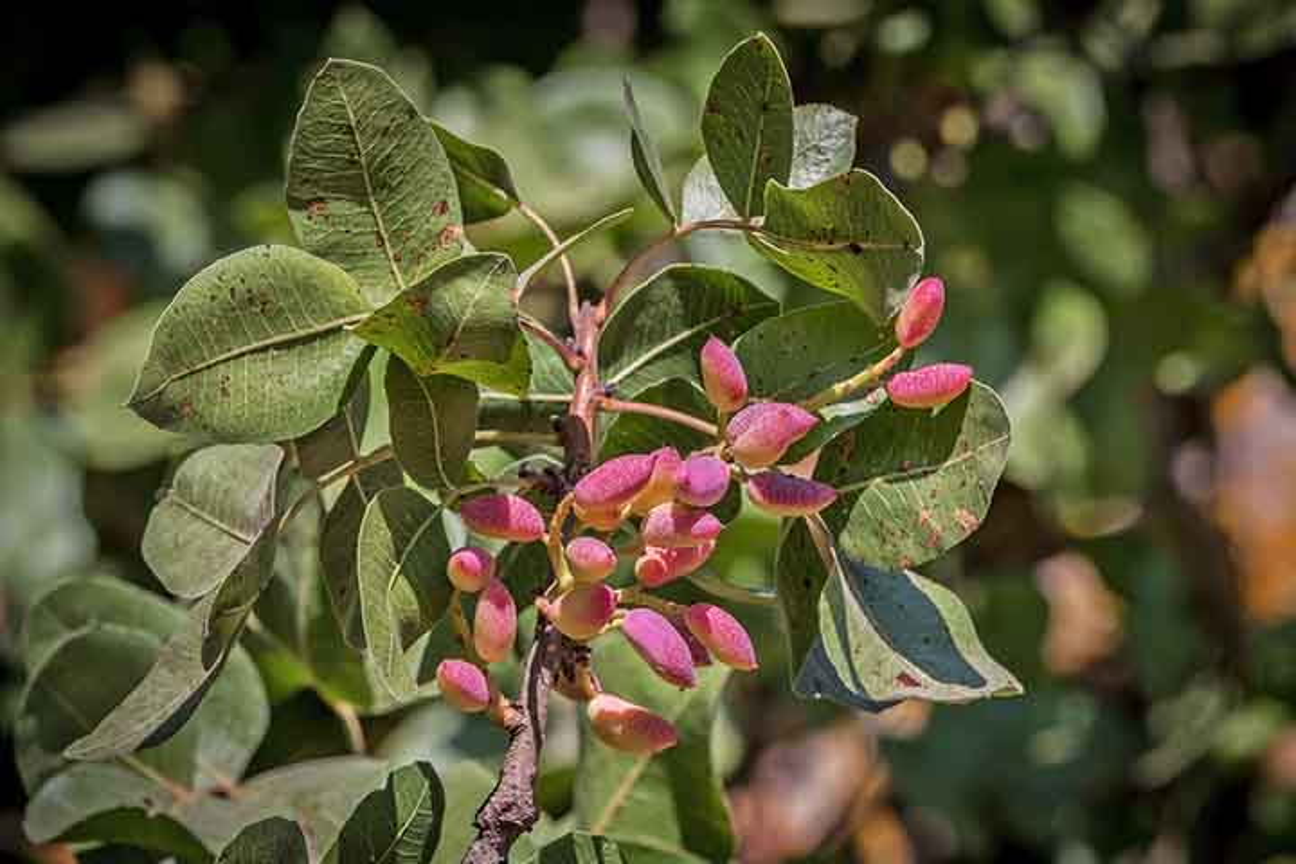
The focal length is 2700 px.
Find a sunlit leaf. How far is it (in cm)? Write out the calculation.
Position in the image: (371, 182)
Opposite edges: (330, 60), (407, 287)
Size in the image = √((407 - 330)² + (287 - 60)²) = 240 px
Physical size ≈ 5.4 cm
Distance = focal length × physical size / size in the image = 2700 × 5.4 / 240 = 60.8 cm
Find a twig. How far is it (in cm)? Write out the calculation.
Position in the image: (659, 414)
Opposite edges: (598, 400), (719, 431)
Size in the image = √((719 - 598)² + (431 - 400)²) = 125 px
Physical size ≈ 2.9 cm
Distance = focal length × physical size / size in the image = 2700 × 2.9 / 125 = 62.6 cm
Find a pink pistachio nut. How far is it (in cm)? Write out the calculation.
Position in the image: (629, 726)
Opposite edges: (585, 708), (674, 744)
Size in the image = √((674 - 585)² + (744 - 708)²) = 96 px
Physical size ≈ 2.1 cm
Distance = focal length × physical size / size in the image = 2700 × 2.1 / 96 = 59.1 cm
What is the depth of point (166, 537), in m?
0.644
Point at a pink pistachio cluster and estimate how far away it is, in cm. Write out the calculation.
Position in the image: (665, 537)
Opposite edges: (452, 702), (942, 306)
Size in the image = √((942 - 452)² + (702 - 306)²) = 630 px
Physical size ≈ 13.6 cm
Distance = focal length × physical size / size in the image = 2700 × 13.6 / 630 = 58.3 cm
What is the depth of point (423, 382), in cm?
60.9
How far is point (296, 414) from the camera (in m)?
0.605
